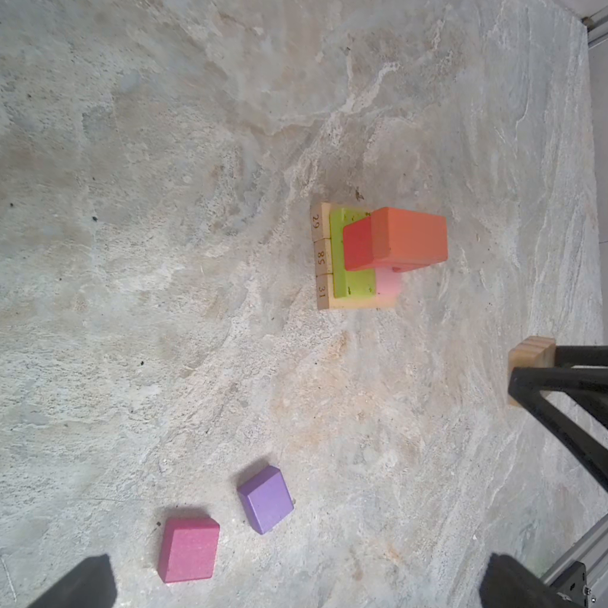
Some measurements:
- Which word, left or right, makes 'the orange block at [399, 240] is not to the ___ of the gripper' false from the camera's view?
- Right.
- Suppose the planner flips the frame vertically. Which side, left or right, holds the orange block at [399, 240]?
- Right.
- If only the gripper can be moved, which way, left or right, should it go in the camera image to line up with the magenta cube at [189, 543]?
- Left.
- Pushing it toward the image centre, which direction does the magenta cube at [189, 543] go: right or left?
- Right.
